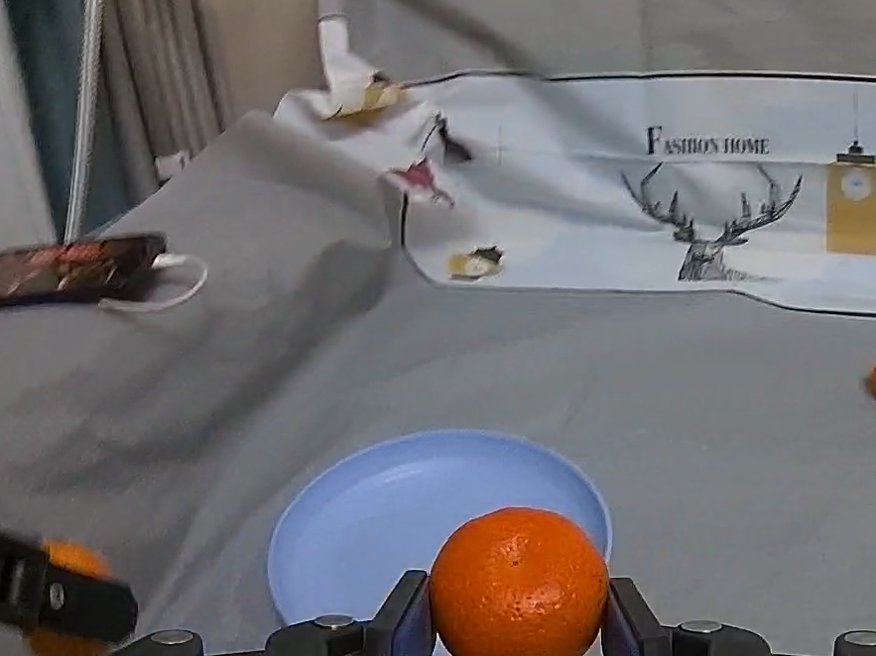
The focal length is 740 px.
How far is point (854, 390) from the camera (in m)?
0.52
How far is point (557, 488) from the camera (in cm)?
44.8
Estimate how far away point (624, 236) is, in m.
0.75
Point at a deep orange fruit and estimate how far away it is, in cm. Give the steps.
Pixel: (518, 587)
Endpoints: (430, 594), (606, 594)
Span in pixels = 606 - 430 = 176 px
Physical span ≈ 3.1 cm
Depth = focal length × physical span / span in pixels = 740 × 3.1 / 176 = 13.0 cm
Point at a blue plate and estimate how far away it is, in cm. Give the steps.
Pixel: (375, 515)
Endpoints: (267, 555), (588, 479)
Span in pixels = √((588 - 267)² + (555 - 479)²) = 330 px
Physical span ≈ 19.3 cm
Depth = focal length × physical span / span in pixels = 740 × 19.3 / 330 = 43.3 cm
